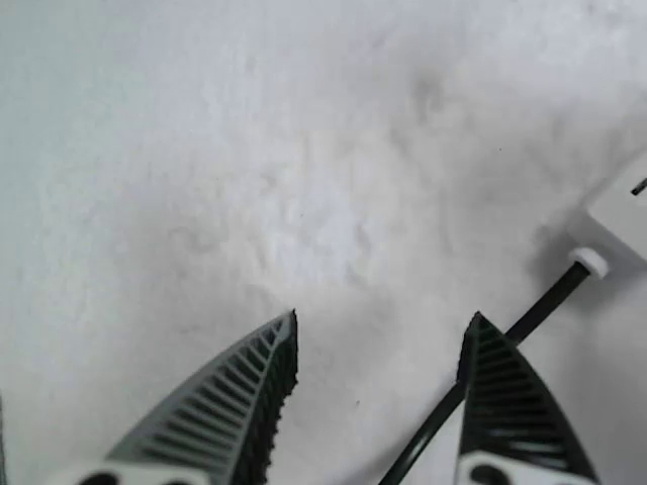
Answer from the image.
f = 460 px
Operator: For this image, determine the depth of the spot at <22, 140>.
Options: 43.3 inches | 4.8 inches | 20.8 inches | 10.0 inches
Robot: 10.0 inches
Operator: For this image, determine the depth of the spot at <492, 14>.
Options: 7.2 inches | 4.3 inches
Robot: 7.2 inches
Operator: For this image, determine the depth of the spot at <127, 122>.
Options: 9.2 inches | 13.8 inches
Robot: 9.2 inches
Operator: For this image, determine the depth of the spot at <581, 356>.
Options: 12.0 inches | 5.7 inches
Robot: 5.7 inches
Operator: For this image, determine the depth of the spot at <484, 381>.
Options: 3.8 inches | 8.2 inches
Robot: 3.8 inches
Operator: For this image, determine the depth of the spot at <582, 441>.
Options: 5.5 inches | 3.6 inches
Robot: 5.5 inches
